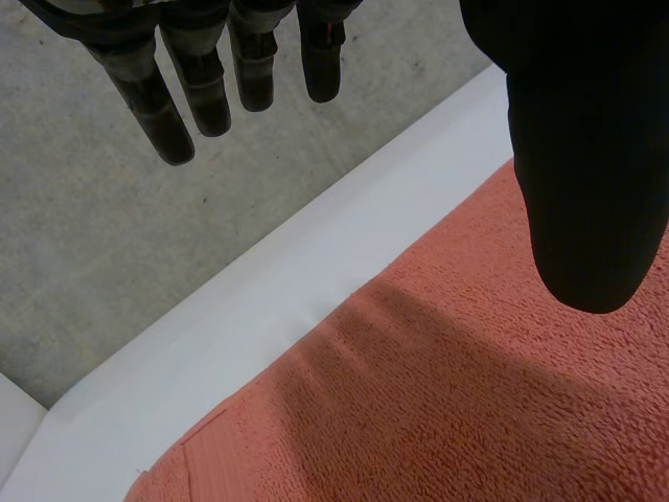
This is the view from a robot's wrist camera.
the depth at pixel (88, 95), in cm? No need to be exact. Looking through the camera, pixel (88, 95) is about 54 centimetres away.
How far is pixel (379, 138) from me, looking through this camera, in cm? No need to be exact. The range from the camera to pixel (379, 138) is 70 centimetres.
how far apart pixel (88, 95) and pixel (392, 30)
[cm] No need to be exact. distance from pixel (88, 95) to pixel (392, 30) is roughly 47 centimetres
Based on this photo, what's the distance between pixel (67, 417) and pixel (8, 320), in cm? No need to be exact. Taking depth into account, pixel (67, 417) and pixel (8, 320) are 17 centimetres apart.
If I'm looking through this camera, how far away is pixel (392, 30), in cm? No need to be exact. The photo places pixel (392, 30) at a depth of 67 centimetres.
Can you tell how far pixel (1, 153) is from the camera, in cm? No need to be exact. The photo places pixel (1, 153) at a depth of 52 centimetres.
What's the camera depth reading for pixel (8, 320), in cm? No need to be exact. The distance from the camera to pixel (8, 320) is 55 centimetres.
